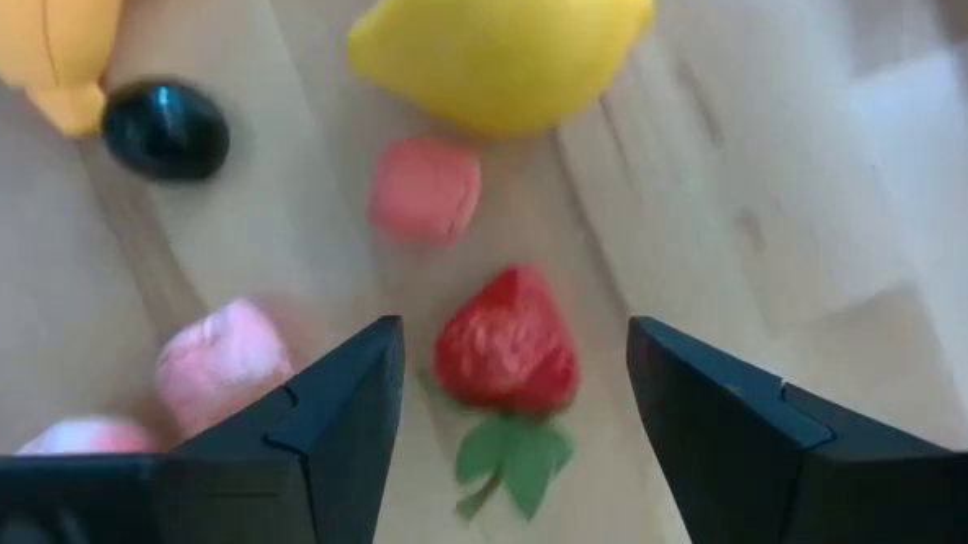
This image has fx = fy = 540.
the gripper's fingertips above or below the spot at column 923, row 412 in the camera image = Above.
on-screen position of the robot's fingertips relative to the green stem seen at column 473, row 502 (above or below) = Above.
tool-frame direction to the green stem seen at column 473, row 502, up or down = Down.
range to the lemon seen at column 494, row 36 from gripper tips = 6 centimetres.
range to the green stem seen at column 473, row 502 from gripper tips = 5 centimetres.
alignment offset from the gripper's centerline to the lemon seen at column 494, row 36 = Left by 1 centimetre / up by 6 centimetres.
